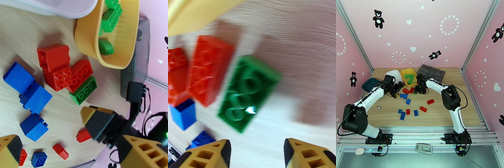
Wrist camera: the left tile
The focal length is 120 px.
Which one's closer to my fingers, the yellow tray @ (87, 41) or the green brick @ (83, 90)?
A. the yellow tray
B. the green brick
A
